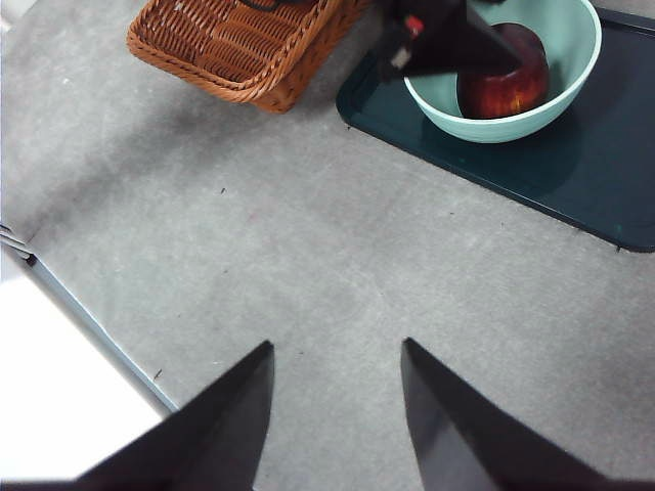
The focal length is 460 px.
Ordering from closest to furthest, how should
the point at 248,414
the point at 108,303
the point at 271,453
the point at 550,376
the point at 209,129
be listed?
the point at 248,414, the point at 550,376, the point at 271,453, the point at 108,303, the point at 209,129

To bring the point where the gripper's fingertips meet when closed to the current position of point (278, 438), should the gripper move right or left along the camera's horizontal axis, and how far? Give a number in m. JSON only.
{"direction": "left", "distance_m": 0.038}

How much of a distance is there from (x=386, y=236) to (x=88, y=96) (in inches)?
15.75

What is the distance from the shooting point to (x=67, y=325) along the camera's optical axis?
40.4 cm

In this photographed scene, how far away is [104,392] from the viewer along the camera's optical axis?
0.364 m

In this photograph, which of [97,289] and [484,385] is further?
[97,289]

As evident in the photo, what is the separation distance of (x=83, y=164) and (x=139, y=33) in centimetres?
14.5

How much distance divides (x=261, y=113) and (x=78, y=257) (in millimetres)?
216

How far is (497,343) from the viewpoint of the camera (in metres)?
0.284

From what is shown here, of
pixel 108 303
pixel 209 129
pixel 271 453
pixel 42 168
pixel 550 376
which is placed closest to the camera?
pixel 550 376

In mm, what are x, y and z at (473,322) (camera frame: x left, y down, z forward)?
(-87, 50, 293)

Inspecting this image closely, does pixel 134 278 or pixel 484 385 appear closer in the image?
pixel 484 385

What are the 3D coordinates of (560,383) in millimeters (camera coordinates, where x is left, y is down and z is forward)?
(-128, 79, 265)

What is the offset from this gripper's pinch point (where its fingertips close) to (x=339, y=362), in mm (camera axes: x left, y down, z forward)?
(-1, 50, 187)

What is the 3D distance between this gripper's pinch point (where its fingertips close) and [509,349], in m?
0.192

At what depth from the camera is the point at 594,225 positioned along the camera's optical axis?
0.285 metres

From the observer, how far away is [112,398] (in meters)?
0.359

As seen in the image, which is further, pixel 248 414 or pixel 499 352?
pixel 499 352

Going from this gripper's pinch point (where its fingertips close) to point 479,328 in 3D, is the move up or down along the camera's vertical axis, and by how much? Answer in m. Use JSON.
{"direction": "down", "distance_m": 0.024}

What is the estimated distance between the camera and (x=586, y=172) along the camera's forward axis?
30.2 cm

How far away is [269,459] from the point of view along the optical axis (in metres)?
0.301

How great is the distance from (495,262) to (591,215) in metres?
0.064

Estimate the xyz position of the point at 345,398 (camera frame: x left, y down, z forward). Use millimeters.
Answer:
(-6, 100, 301)

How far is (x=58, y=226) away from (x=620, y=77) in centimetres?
49.7

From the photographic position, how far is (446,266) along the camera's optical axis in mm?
312

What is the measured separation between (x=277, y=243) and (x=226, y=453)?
28.2 centimetres

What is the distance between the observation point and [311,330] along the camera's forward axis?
326mm
